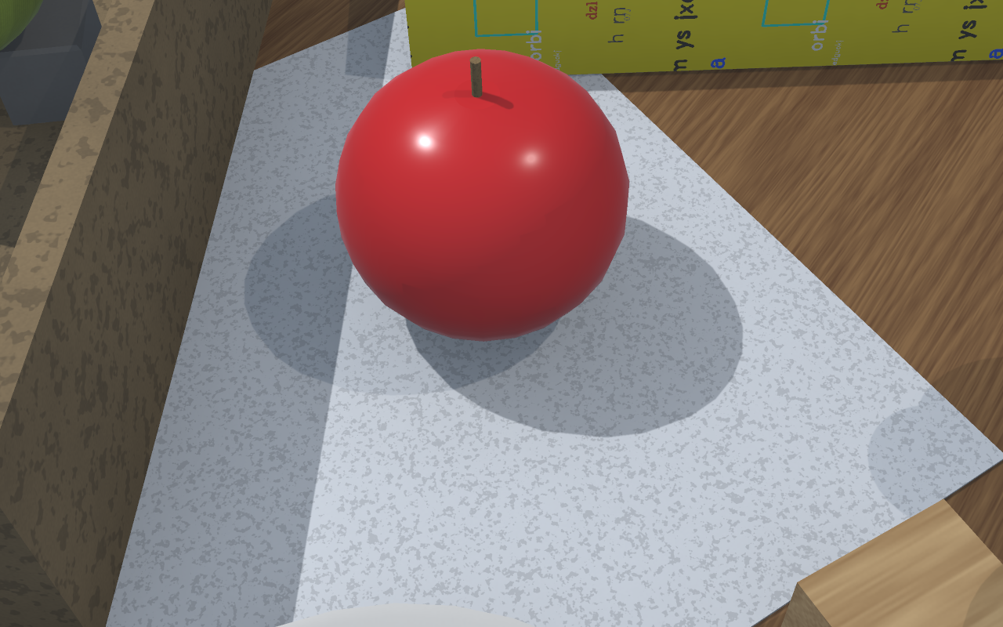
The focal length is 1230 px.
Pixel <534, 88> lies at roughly 29.3 centimetres from the camera.
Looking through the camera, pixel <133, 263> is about 29.5 centimetres away.
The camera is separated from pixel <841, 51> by 39.0 centimetres.
